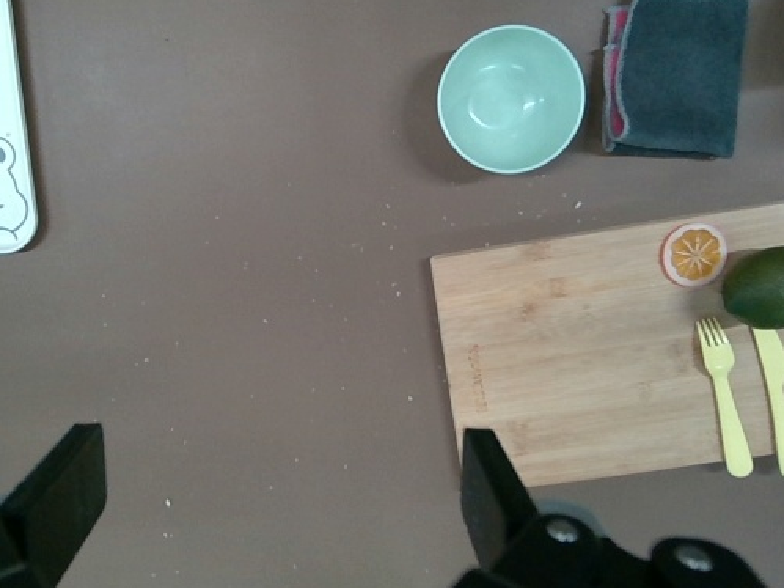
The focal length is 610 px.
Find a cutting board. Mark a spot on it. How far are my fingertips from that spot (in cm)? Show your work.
Where the fingertips would meet: pixel (289, 442), depth ≈ 16.4 cm
Cutting board: pixel (574, 359), depth ≈ 56.4 cm
Ahead = object depth − fingertip depth = 56.4 − 16.4 = 40.0 cm
Right of the fingertips ≈ 23.9 cm
Down from the fingertips ≈ 6.9 cm
Total distance = √(ahead² + right² + down²) = √(40.0² + 23.9² + 6.9²) = 47.1 cm
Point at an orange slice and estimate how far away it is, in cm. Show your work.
Pixel: (693, 253)
Edges: (662, 255), (726, 255)
Span in pixels = 726 − 662 = 64 px
Actual span ≈ 5.7 cm
Distance from the camera = focal length × actual span / span in pixels = 610 × 5.7 / 64 = 54.3 cm
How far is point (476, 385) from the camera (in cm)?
57.3
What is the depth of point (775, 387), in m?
0.55
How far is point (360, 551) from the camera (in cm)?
61.9
